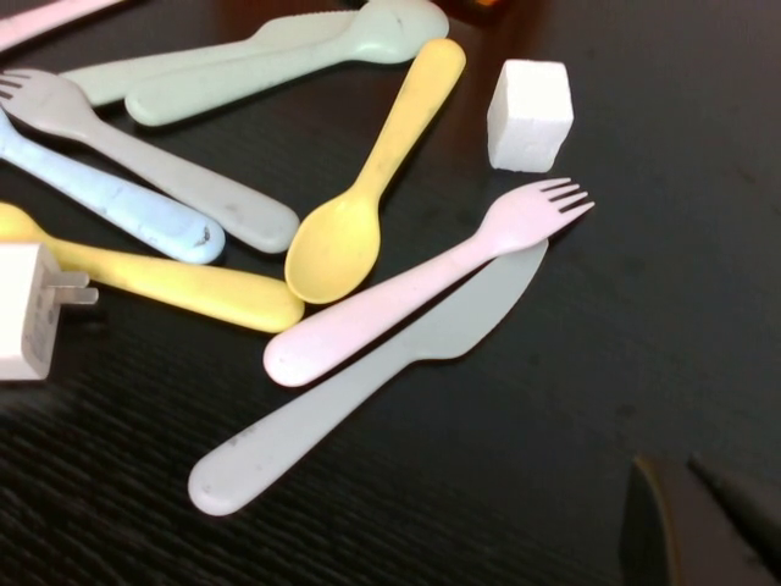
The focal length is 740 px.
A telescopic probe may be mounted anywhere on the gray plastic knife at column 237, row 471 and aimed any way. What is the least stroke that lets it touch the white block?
3.8 centimetres
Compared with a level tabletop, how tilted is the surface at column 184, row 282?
5 deg
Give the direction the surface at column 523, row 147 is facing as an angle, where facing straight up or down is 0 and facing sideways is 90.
87 deg
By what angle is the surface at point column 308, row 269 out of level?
2 deg
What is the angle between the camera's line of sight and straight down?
29 deg
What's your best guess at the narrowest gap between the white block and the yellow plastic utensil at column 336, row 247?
2.0 centimetres
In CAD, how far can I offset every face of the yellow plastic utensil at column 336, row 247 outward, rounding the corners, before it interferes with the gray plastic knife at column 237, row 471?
2.3 centimetres
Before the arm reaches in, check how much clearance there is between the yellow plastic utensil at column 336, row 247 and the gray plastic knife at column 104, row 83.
3.8 centimetres
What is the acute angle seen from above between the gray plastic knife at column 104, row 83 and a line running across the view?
26 deg
